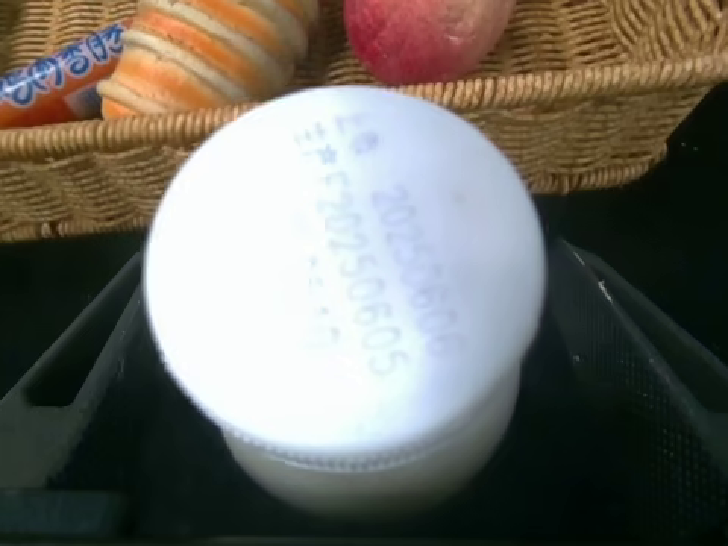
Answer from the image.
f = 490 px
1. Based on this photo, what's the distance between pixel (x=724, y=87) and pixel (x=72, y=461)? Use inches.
Approximately 11 inches.
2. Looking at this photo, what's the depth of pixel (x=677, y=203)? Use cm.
Approximately 21 centimeters.
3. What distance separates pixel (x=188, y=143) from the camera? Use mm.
Approximately 160 millimeters.
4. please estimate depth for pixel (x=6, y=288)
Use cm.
Approximately 20 centimeters.
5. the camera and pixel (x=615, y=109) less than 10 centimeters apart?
No.
